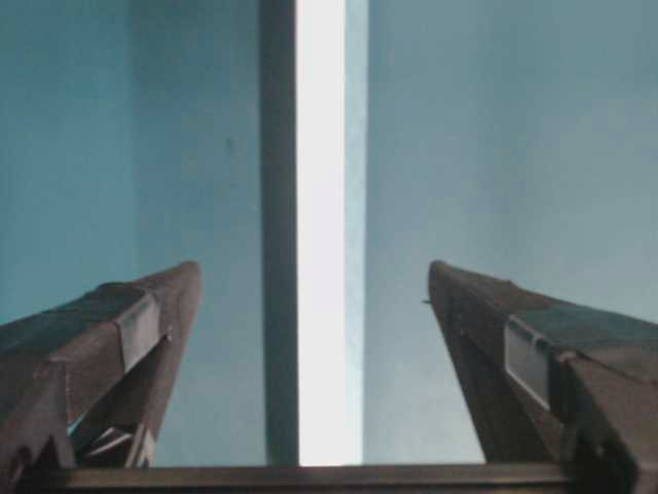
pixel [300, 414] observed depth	0.278 m
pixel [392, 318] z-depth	0.275 m
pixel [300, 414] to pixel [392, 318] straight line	0.056 m
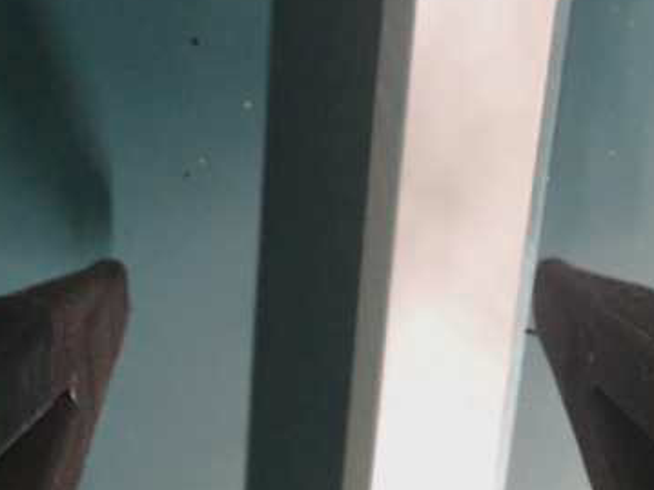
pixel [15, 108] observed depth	0.170 m
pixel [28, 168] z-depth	0.173 m
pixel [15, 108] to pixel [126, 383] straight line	0.047 m
